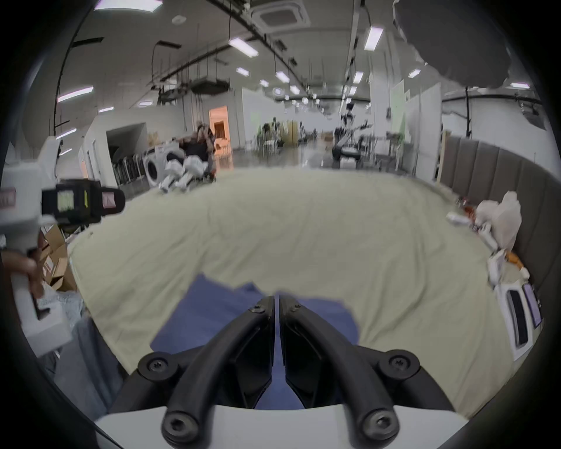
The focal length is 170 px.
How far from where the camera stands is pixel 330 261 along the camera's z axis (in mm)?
303

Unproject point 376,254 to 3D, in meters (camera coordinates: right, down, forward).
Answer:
(0.200, 0.061, 0.306)

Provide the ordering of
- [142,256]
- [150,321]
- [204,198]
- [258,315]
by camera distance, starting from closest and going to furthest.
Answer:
[258,315]
[150,321]
[142,256]
[204,198]

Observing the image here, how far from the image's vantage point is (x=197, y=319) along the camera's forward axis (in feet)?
0.657

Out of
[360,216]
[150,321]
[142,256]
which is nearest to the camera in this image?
[150,321]

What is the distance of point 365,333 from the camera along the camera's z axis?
172mm

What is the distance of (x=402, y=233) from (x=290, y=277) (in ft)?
1.036

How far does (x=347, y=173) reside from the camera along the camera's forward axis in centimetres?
86.4

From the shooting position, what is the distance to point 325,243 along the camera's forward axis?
35.1cm

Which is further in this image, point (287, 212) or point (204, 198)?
point (204, 198)

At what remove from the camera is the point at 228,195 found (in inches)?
25.44

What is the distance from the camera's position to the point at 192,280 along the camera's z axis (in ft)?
0.884

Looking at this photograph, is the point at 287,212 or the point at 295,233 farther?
the point at 287,212

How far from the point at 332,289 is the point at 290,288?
0.224ft

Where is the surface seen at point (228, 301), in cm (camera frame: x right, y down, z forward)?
(-8.1, 11.9, 23.4)

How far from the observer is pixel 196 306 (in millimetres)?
220

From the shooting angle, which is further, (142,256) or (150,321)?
(142,256)

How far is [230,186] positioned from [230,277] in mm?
589

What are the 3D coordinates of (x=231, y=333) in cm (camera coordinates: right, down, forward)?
(-2.1, 4.7, 6.0)

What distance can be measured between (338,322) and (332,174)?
2.621 ft

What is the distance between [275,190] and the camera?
663 mm

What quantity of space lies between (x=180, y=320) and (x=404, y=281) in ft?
1.255
